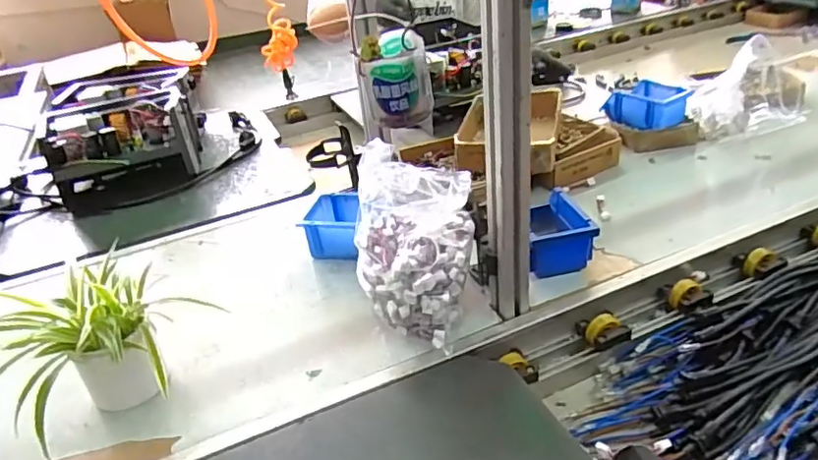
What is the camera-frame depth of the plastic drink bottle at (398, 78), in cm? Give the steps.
Opposite edges: (389, 30), (407, 127)
Actual size across the view ≈ 9.2 cm
Size in the image = √((407 − 389)² + (127 − 30)²) = 99 px
Focal length ≈ 580 px
Distance = focal length × actual size ÷ size in the image = 580 × 9.2 ÷ 99 = 53.9 cm
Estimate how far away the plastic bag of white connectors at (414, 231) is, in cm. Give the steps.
Opposite edges: (373, 140), (443, 347)
Actual size across the view ≈ 28.7 cm
Size in the image = √((443 − 373)² + (347 − 140)²) = 219 px
Distance = focal length × actual size ÷ size in the image = 580 × 28.7 ÷ 219 = 76.0 cm
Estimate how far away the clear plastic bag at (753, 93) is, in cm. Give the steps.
Opposite edges: (705, 138), (786, 69)
Actual size across the view ≈ 21.2 cm
Size in the image = √((786 − 705)² + (138 − 69)²) = 106 px
Distance = focal length × actual size ÷ size in the image = 580 × 21.2 ÷ 106 = 116.0 cm
